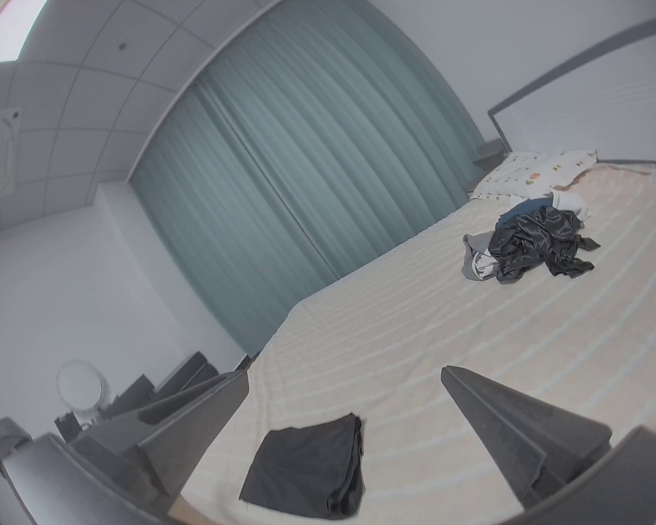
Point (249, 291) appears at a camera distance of 220 centimetres.
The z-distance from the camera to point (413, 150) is 149 centimetres.
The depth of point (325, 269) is 194 centimetres.
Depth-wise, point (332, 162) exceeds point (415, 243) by 40 centimetres.
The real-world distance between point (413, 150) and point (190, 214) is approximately 226 centimetres.
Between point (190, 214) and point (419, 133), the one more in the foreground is point (419, 133).
